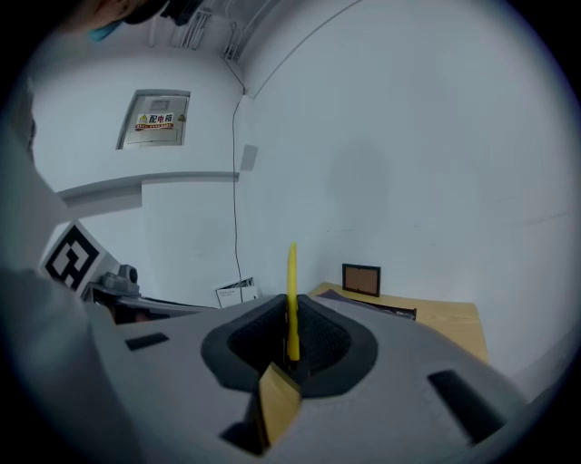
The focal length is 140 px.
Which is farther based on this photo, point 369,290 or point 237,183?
point 237,183

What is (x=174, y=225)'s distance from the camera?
2.306ft

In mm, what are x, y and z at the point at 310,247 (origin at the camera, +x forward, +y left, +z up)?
(658, -97, -91)

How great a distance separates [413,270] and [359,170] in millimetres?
381

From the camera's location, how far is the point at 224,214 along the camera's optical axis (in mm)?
907

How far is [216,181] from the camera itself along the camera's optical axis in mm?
868

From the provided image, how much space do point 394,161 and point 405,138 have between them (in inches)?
3.30

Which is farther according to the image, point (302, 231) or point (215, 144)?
point (215, 144)

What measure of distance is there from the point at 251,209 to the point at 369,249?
0.797m

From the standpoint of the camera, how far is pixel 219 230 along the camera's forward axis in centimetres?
88.1

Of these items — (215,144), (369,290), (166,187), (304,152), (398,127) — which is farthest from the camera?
(215,144)

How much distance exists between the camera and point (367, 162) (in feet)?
1.333

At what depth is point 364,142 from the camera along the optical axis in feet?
1.300

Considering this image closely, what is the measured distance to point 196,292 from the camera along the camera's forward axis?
2.487 ft

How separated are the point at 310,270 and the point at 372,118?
0.703 m

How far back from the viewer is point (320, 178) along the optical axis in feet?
1.845

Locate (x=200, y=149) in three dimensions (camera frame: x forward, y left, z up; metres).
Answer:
(0.755, 0.617, 0.540)
